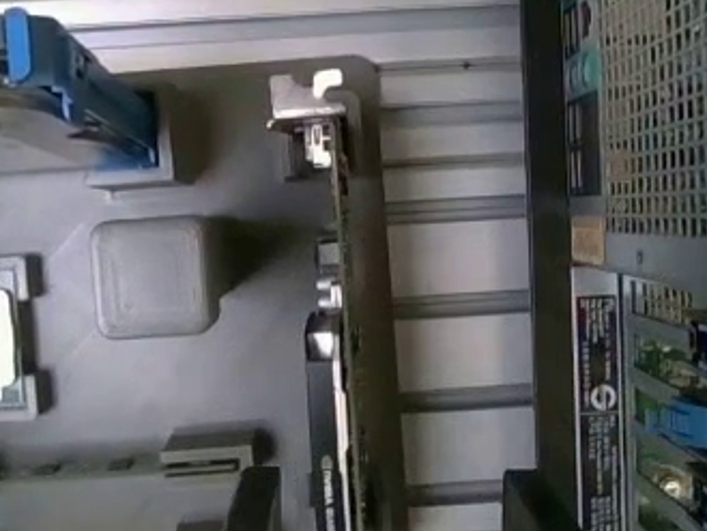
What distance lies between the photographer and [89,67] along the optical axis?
22.6 cm

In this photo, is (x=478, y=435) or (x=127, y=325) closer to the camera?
(x=127, y=325)

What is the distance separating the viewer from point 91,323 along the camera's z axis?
0.34 meters

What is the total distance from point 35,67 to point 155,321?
6.5cm

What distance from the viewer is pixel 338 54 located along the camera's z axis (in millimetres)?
346

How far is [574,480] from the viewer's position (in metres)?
0.34

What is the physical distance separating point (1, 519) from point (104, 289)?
182mm

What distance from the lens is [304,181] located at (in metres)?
0.34

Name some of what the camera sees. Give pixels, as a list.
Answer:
- gpu [357,329]

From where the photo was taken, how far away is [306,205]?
0.34 metres

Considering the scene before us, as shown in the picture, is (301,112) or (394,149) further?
(394,149)

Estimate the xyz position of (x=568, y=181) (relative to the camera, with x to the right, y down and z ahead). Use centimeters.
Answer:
(8.4, -3.3, 33.3)

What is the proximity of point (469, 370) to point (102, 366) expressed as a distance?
0.15 m

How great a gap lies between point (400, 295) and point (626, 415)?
101 mm

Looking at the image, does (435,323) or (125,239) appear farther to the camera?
(435,323)

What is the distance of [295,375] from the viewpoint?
1.135 feet

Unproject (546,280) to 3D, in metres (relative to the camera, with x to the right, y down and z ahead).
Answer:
(0.076, 0.006, 0.337)

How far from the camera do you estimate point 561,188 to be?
0.33m
